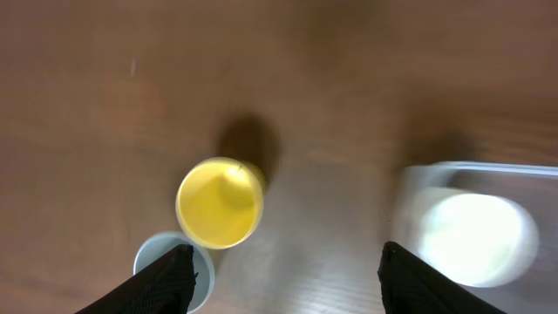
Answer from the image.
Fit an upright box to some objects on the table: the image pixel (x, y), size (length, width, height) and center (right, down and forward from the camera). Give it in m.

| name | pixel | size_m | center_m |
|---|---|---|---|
| yellow cup | [219, 204] | [0.081, 0.064, 0.083] | [-0.055, 0.041, 0.295] |

